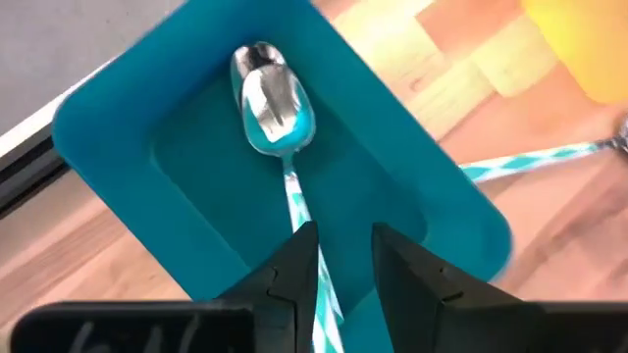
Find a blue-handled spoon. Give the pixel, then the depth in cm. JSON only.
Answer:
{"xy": [275, 108], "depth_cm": 17.7}

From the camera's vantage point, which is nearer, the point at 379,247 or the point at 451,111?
the point at 379,247

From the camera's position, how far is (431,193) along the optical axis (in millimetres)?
180

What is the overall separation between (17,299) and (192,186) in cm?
12.4

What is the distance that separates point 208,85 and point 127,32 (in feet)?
0.222

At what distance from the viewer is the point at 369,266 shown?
20.3cm

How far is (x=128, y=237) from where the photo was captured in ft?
0.640

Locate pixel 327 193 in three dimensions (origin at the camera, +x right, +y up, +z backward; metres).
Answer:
(0.007, -0.009, -0.201)

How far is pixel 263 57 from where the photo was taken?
180 millimetres

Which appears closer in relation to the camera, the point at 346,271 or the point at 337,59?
the point at 337,59

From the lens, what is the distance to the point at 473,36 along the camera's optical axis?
213mm

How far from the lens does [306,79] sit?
0.648 feet

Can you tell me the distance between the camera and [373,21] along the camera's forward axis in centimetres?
20.9

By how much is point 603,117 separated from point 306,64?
0.207 metres

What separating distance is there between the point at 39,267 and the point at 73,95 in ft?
0.411

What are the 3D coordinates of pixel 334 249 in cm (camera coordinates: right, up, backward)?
(1.1, -4.4, -20.2)

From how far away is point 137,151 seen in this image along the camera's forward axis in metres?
0.188

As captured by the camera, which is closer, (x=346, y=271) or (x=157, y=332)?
(x=157, y=332)
